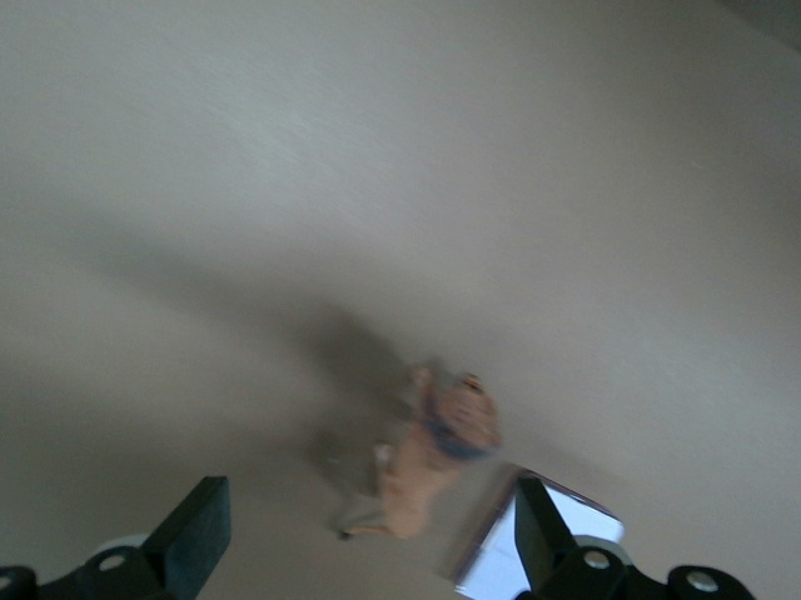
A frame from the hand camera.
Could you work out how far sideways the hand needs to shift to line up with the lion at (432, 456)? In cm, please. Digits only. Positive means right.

2.4

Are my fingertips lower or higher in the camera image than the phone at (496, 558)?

higher

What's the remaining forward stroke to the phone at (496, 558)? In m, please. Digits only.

0.132

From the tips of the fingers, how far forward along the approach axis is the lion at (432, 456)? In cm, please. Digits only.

7.0

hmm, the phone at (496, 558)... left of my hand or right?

right

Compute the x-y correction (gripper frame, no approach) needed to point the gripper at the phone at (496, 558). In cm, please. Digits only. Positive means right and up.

(6.8, -11.0)

